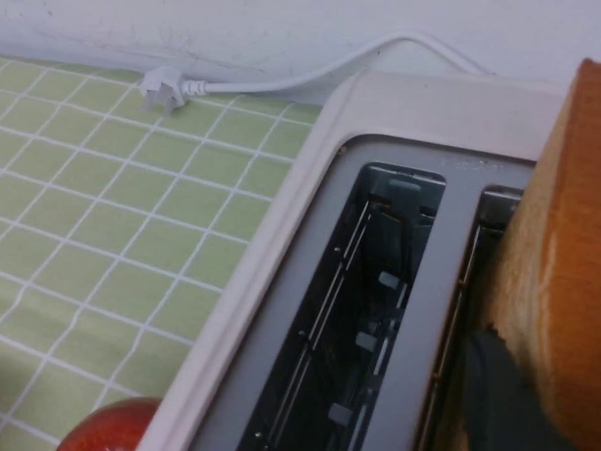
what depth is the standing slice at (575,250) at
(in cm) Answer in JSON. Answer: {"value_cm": 10.0}
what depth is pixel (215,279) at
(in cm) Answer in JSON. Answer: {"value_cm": 39.0}
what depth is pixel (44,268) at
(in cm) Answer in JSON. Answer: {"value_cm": 42.5}
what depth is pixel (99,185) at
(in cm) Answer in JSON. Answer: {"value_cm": 47.0}
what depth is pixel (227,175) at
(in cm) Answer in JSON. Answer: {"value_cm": 45.1}
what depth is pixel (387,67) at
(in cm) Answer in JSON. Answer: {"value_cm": 42.4}
